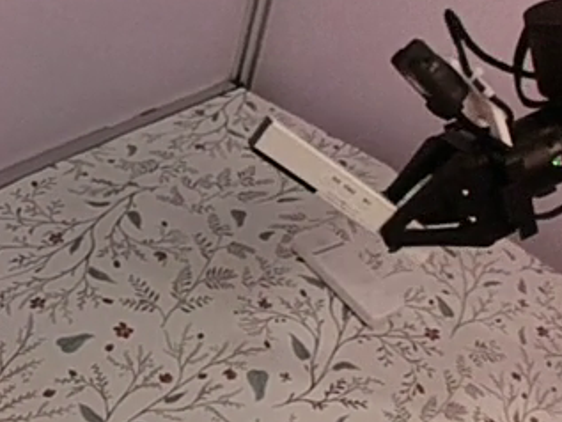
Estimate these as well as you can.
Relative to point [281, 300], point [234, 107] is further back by 29.8 centimetres.
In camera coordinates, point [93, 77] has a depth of 69.8 centimetres.
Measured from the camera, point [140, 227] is 61.8 centimetres away.
